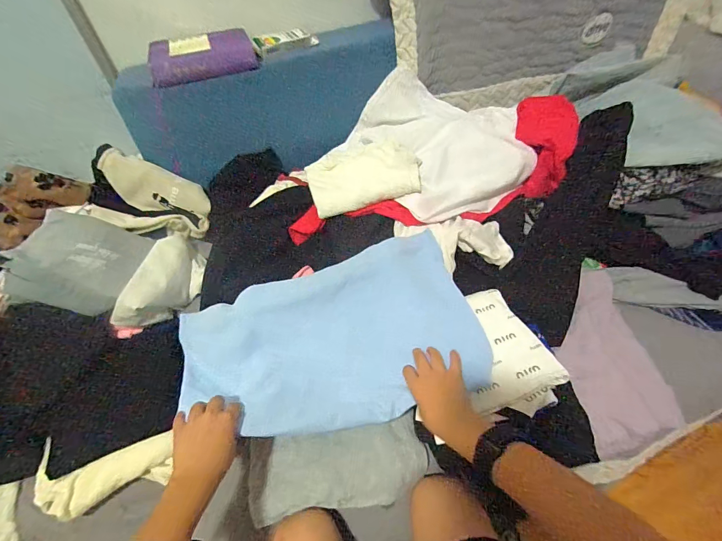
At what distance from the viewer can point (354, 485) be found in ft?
1.449

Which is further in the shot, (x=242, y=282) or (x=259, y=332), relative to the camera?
(x=242, y=282)

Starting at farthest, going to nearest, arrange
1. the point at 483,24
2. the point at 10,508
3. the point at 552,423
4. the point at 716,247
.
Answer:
the point at 483,24, the point at 716,247, the point at 10,508, the point at 552,423

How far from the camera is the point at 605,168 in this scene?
0.656m

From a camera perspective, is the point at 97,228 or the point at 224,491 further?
the point at 97,228

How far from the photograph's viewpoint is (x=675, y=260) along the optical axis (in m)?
0.637

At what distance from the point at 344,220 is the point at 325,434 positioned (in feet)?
1.205

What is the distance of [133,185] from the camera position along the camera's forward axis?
27.88 inches

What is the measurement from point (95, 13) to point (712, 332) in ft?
4.254

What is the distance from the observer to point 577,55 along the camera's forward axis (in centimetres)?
85.7

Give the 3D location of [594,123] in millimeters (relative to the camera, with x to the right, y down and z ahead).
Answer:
(453, -284, 676)

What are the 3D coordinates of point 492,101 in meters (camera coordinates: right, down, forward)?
(0.317, -0.409, 0.844)

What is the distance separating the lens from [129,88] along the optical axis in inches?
25.03

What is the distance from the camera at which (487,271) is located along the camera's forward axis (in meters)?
0.629

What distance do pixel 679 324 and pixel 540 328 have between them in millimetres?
263

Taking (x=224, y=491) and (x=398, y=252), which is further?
(x=398, y=252)

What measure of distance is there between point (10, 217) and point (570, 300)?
1.104 meters

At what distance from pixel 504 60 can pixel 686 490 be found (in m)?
1.071

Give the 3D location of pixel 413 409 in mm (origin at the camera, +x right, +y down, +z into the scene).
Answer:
(71, 190, 479)

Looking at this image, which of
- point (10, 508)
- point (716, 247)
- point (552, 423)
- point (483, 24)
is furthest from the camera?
point (483, 24)

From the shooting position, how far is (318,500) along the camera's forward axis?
43.5 cm

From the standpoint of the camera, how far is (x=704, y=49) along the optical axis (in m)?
0.820

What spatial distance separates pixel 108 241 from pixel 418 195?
57.5cm
